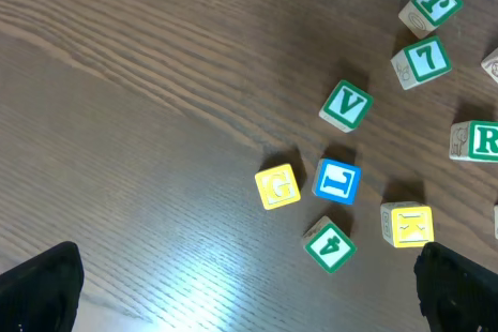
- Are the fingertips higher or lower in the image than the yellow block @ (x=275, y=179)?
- In the image, the fingertips appear lower than the yellow block @ (x=275, y=179).
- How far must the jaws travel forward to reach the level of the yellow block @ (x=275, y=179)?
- About 0.164 meters along the axis.
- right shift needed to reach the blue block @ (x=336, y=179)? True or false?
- true
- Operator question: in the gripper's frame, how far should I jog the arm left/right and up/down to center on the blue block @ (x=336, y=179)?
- It's 0.072 meters right and 0.074 meters down in the gripper's frame.
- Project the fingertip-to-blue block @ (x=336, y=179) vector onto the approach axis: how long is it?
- I'd say 0.160 meters.
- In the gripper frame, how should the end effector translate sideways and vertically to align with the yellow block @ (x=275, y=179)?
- Move 0.024 meters right and 0.077 meters down.
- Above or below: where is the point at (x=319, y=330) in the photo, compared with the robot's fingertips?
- In the photo, the point at (x=319, y=330) is below the robot's fingertips.
